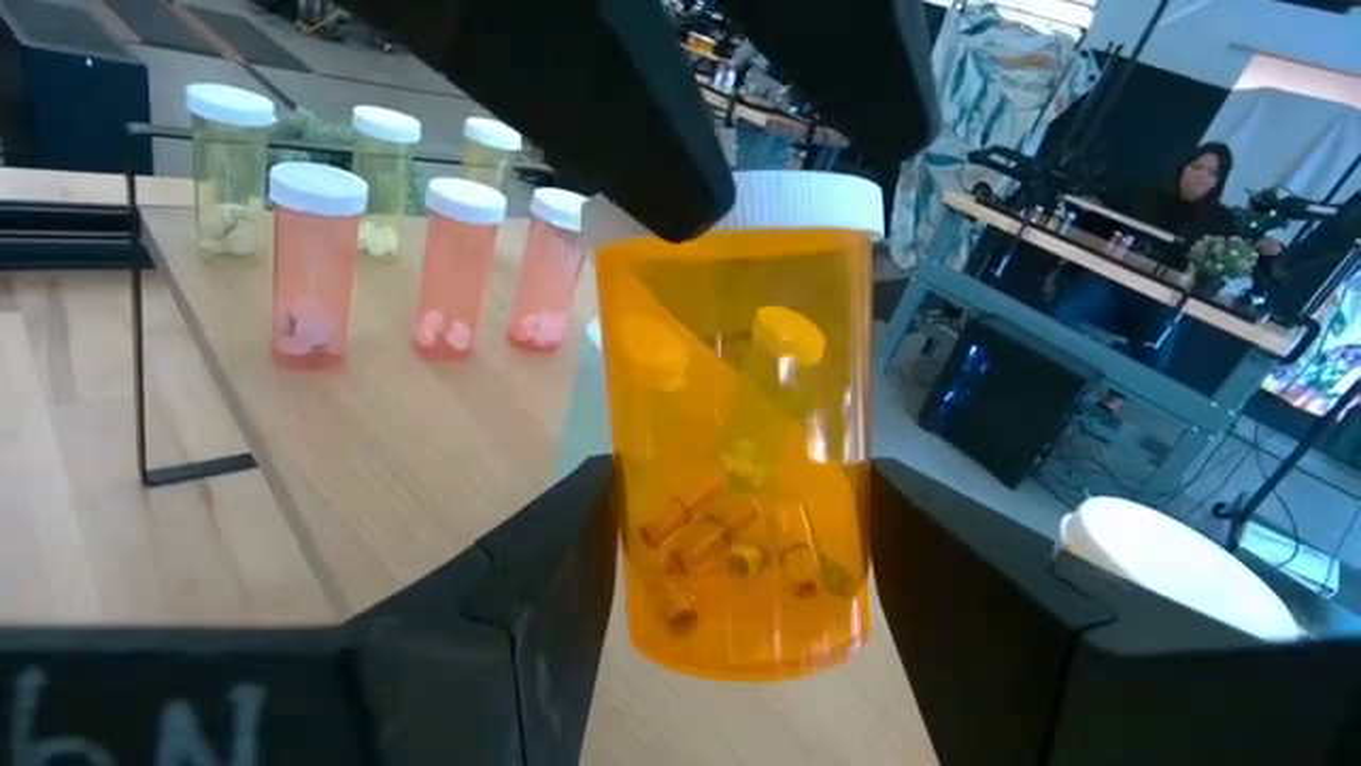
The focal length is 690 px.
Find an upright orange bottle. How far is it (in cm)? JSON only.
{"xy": [743, 435], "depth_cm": 9.4}
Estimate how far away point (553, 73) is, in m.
0.08
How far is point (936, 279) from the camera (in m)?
3.02
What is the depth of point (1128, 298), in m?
2.62
